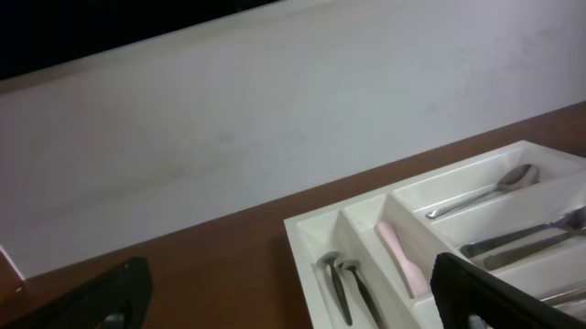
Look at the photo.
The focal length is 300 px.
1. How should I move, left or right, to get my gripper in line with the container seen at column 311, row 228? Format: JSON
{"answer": "right"}
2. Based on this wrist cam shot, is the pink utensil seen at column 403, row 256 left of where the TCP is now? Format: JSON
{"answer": false}
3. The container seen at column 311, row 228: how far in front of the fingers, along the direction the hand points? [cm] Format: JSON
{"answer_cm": 30.6}
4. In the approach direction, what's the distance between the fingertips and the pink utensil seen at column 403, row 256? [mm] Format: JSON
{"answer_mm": 236}
